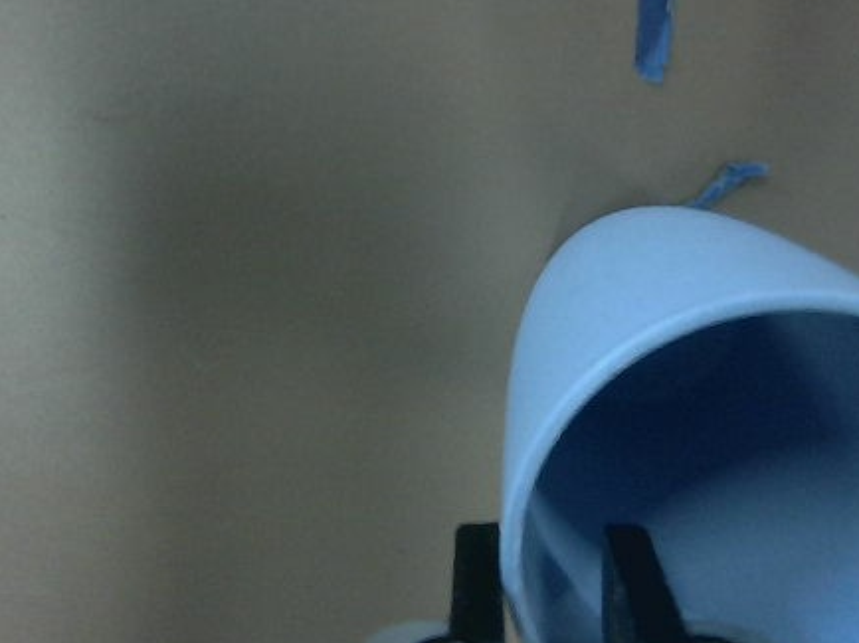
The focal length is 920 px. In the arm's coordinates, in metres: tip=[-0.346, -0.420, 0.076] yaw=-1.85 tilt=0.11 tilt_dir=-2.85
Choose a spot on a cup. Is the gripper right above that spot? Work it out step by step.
Cup: pixel (832, 469)
Where the gripper would land: (549, 585)
Gap right in the picture ≈ 0.060 m
Gap up in the picture ≈ 0.008 m
Picture right, in the arm's axes = (cos(yaw), sin(yaw)) = (cos(-1.85), sin(-1.85)) = (-0.276, -0.961)
Picture up, in the arm's axes = (-sin(yaw), cos(yaw)) = (0.961, -0.276)
Move = gap right × picture right + gap up × picture up = 0.060 × (-0.276, -0.961) + 0.008 × (0.961, -0.276) = (-0.009, -0.060) m
Goal = tip + move = (-0.346, -0.420) + (-0.009, -0.060) = (-0.355, -0.480) m
Distance to move = √((-0.009)² + (-0.060)²) = 0.061 m
Lined up (within 0.02 m)? 0.061 ≥ 0.02, so no
